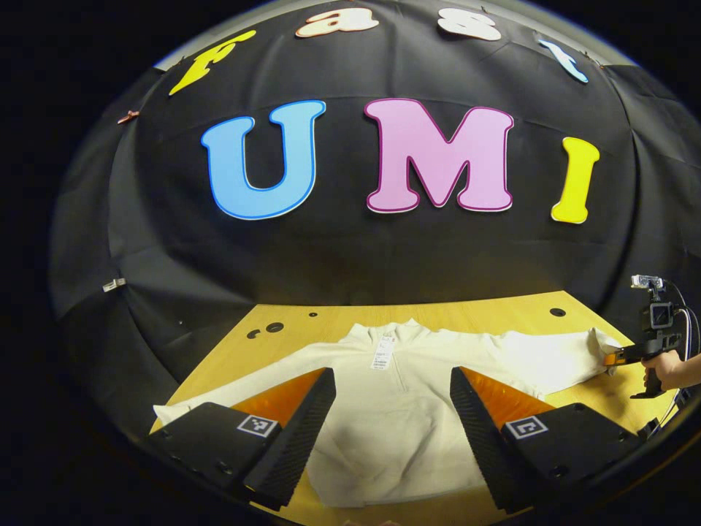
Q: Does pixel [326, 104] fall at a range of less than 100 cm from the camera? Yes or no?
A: Yes
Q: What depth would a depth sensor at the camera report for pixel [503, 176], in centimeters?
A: 43.4
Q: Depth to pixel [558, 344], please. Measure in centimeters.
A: 35.2
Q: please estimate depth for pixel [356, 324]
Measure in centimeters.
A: 59.7
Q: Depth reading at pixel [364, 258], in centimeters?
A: 60.7
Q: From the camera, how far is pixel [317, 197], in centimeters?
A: 53.2
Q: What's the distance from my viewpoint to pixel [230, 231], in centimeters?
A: 60.7
